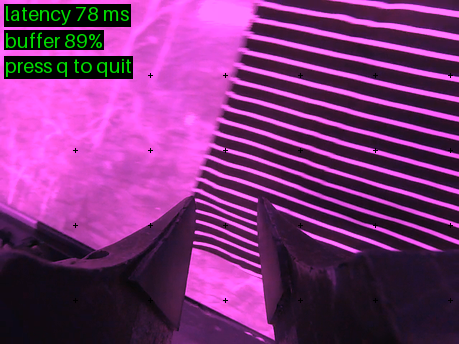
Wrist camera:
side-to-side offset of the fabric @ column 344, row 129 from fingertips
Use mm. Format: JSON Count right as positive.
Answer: {"right_mm": 73}
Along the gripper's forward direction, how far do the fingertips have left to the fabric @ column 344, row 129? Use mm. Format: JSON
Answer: {"result_mm": 51}
